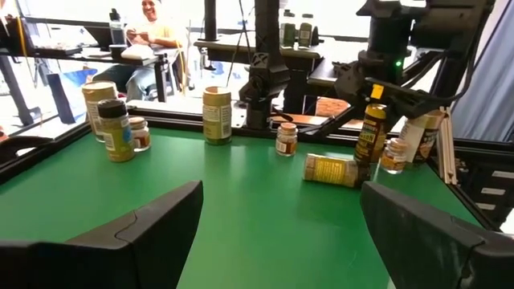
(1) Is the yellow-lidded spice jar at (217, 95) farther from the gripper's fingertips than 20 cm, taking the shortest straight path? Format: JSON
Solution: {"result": true}
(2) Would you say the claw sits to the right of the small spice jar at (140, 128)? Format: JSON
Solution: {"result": true}
